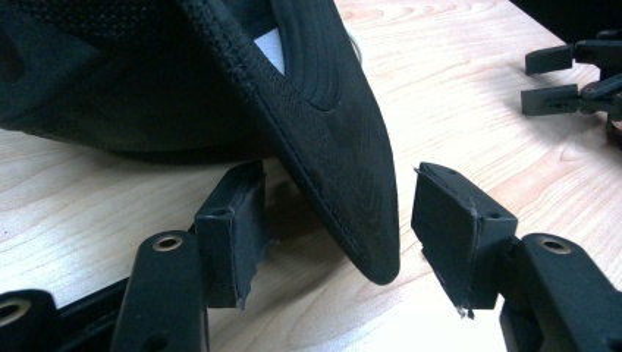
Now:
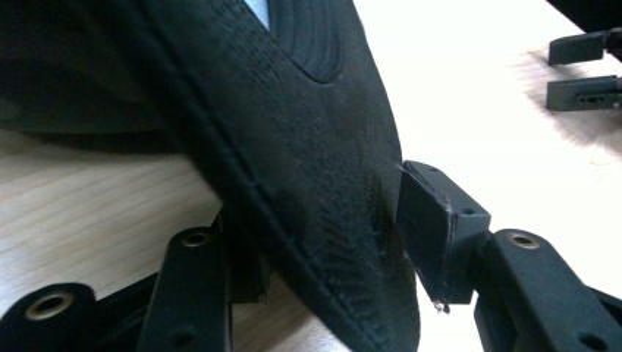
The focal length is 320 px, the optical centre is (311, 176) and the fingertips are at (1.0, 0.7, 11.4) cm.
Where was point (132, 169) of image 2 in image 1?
[190, 175]
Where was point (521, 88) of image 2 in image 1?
[499, 97]
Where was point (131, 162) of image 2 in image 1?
[188, 170]
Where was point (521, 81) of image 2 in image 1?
[499, 90]
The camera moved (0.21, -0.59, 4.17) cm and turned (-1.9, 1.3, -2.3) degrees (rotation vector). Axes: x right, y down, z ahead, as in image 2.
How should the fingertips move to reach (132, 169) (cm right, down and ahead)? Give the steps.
In image 1: (190, 175)
Lens distortion: small
Without the rotation = (190, 175) rotated by (1.9, -1.3, 2.3) degrees = (182, 159)
Disparity in x = 182 - 132 = 50 px
Pixels from centre = 182 - 311 = -129 px
Depth = (focal length * move right - pixels from centre * move ahead) / disparity = (320 * 0.21 - (-129) * 4.17) / 50 = (67.2 - (-537.93)) / 50 = 605.13 / 50 = 12.1 cm
Right of the camera = (x - centre x) * depth / focal length = (132 - 311) * 12.1 / 320 = -6.8 cm
Down from the camera = (y - centre y) * depth / focal length = (169 - 176) * 12.1 / 320 = -0.3 cm
From the fingertips = (right, down, depth) - fingertips = (-6.8, -0.3, 12.1) - (1.0, 0.7, 11.4) = (-7.8, -1.0, 0.7) cm
Between the fingers? no
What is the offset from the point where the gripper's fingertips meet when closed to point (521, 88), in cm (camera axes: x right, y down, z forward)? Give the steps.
In image 1: (499, 97)
Lens distortion: small
Without the rotation = (499, 97) rotated by (1.9, -1.3, 2.3) degrees = (494, 94)
Disparity in x = 494 - 521 = -27 px
Pixels from centre = 494 - 311 = 183 px
Depth = (focal length * move right - pixels from centre * move ahead) / disparity = (320 * 0.21 - 183 * 4.17) / (-27) = (67.2 - 763.11) / (-27) = -695.91 / (-27) = 25.8 cm
Right of the camera ~ 17.2 cm
Down from the camera ~ -7.2 cm
From the fingertips = (right, down, depth) - fingertips = (17.2, -7.2, 25.8) - (1.0, 0.7, 11.4) = (16.2, -7.9, 14.4) cm
Between the fingers? no
